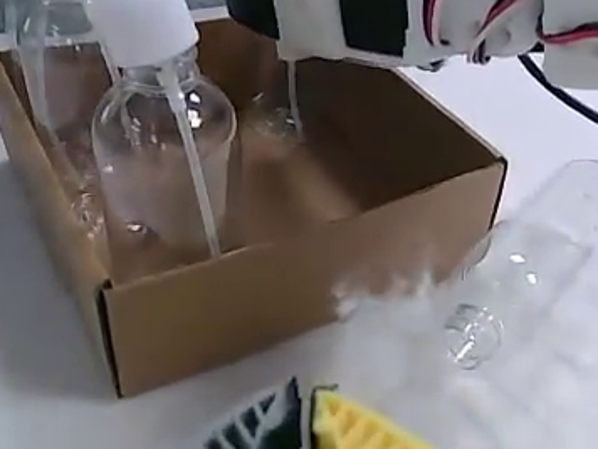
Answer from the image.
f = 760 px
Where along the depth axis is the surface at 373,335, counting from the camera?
28.0 centimetres
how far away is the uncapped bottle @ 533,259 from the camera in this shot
31.3 centimetres
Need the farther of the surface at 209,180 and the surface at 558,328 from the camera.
The surface at 558,328
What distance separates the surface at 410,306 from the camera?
29.2 centimetres
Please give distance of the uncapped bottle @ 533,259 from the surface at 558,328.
3.9 centimetres
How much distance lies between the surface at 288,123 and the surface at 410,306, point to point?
13.5 centimetres
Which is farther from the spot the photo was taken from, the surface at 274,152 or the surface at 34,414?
The surface at 274,152
